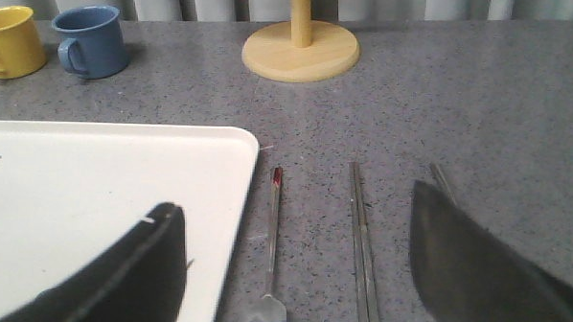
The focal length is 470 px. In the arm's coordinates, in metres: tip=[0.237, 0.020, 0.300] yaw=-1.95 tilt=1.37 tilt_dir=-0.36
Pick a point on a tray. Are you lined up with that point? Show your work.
Tray: at (71, 184)
Going straight down, the gripper lands: below the image
Offset right in the image ~ -0.213 m
Offset up in the image ~ 0.229 m
Image right, in the arm's axes = (cos(yaw), sin(yaw)) = (cos(-1.95), sin(-1.95)) = (-0.370, -0.929)
Image up, in the arm's axes = (-sin(yaw), cos(yaw)) = (0.929, -0.370)
Move = offset right * image right + offset up * image up = -0.213 * (-0.370, -0.929) + 0.229 * (0.929, -0.370) = (0.292, 0.113) m
New position = tip + move = (0.237, 0.020) + (0.292, 0.113) = (0.529, 0.133) m
Length of the move = sqrt(0.292**2 + 0.113**2) = 0.313 m
Lined up (within 0.02 m)? 0.313 >= 0.02, so no
